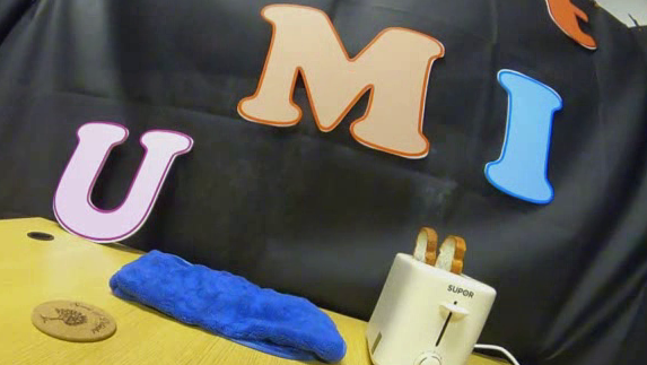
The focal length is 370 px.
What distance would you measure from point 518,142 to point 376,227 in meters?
0.39

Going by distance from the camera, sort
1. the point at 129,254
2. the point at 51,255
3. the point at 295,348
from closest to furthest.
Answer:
the point at 295,348, the point at 51,255, the point at 129,254

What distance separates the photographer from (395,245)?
0.72 m

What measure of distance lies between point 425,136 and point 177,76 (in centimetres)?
57.9

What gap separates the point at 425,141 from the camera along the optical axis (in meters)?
0.74

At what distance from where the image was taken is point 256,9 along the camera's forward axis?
2.630 ft

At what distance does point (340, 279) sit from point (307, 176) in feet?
0.82

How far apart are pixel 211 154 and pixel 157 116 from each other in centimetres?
18.3

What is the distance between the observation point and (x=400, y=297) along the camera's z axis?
46.3cm

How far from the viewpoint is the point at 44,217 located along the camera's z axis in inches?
30.49

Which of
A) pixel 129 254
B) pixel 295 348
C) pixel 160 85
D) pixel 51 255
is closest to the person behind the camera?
pixel 295 348

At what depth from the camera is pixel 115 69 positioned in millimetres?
820

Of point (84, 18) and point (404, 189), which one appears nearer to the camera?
point (404, 189)

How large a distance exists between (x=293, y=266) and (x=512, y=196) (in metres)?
0.50

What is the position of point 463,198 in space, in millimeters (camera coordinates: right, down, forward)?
(291, 21, 711)

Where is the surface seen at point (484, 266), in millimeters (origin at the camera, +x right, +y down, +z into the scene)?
(338, 166, 671)

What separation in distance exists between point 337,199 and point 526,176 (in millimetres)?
421

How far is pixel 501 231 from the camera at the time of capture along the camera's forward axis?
2.240 feet

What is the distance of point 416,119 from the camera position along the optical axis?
0.74m

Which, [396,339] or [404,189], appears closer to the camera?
[396,339]

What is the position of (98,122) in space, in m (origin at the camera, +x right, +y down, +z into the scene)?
(-0.557, -0.211, 0.799)

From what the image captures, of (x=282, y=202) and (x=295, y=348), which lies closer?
(x=295, y=348)

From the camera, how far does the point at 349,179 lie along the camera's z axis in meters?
0.74
